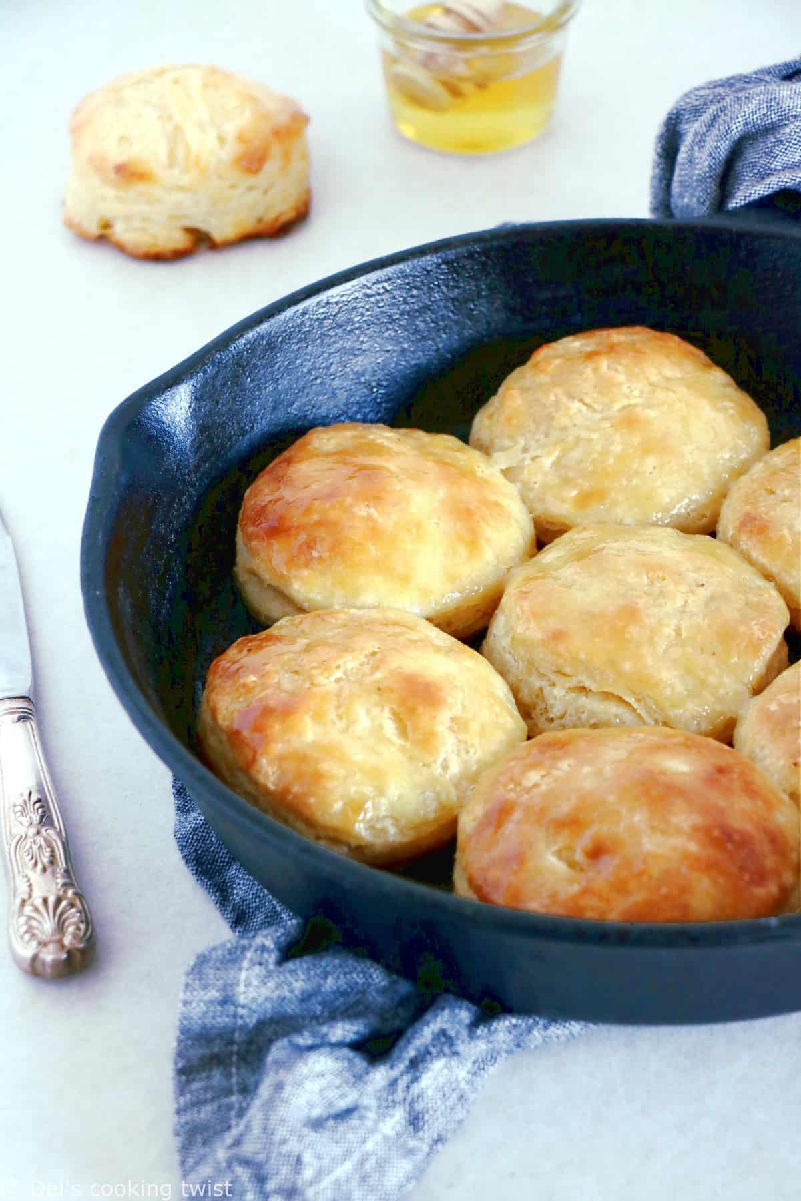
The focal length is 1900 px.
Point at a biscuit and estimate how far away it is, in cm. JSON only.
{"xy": [357, 729], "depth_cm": 42.3}
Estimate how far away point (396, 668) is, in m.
0.43
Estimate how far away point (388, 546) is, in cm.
46.6
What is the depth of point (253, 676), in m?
0.43
